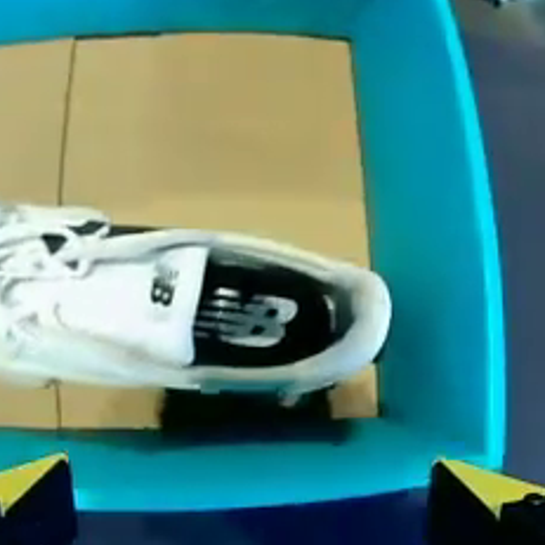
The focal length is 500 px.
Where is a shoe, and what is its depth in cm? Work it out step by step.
Position in the image: (17, 293)
Opposite edges: (120, 385), (149, 230)
Apparent size = √((149 − 120)² + (385 − 230)²) = 158 px
Physical size ≈ 7.1 cm
Depth = focal length × physical size ÷ apparent size = 500 × 7.1 ÷ 158 = 22.5 cm
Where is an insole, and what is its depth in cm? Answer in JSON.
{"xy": [263, 317], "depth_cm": 27.1}
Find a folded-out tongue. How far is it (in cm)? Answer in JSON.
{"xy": [138, 305], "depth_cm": 21.0}
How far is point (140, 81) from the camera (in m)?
0.328
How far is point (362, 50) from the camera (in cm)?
32.7
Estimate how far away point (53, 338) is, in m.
0.212
